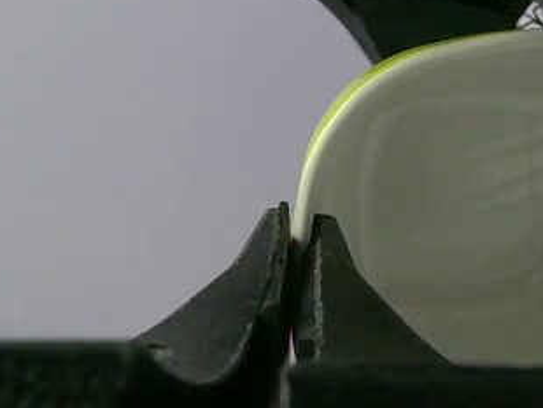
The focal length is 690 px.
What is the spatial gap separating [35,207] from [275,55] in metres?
0.311

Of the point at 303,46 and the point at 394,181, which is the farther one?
the point at 303,46

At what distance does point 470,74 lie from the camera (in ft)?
0.414

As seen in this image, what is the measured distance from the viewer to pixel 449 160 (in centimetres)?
14.4

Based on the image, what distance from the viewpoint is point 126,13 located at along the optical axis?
75.0 centimetres

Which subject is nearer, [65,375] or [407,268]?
[65,375]

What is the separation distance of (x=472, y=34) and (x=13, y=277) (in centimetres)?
55.3

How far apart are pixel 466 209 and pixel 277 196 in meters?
0.600

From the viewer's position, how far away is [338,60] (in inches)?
32.22

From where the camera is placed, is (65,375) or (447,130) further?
(447,130)

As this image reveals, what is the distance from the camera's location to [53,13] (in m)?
0.724

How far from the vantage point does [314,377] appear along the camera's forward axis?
3.3 cm

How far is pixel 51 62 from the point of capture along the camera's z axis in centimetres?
71.2

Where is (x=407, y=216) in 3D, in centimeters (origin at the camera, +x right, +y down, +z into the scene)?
(3.0, 0.3, 15.1)

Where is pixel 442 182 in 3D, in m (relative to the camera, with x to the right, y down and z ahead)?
(0.038, -0.005, 0.148)

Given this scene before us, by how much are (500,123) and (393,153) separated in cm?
2.5

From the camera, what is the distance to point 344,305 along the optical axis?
0.306ft

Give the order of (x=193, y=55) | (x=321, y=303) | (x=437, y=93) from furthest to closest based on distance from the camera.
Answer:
1. (x=193, y=55)
2. (x=437, y=93)
3. (x=321, y=303)

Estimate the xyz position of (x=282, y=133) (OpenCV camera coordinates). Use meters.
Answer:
(0.014, -0.080, 0.774)

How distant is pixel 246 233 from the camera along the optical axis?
0.733 m

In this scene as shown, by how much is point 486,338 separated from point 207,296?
0.099 metres

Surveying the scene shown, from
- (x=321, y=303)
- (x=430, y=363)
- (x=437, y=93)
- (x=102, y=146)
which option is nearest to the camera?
(x=430, y=363)

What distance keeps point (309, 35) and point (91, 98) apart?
0.872ft
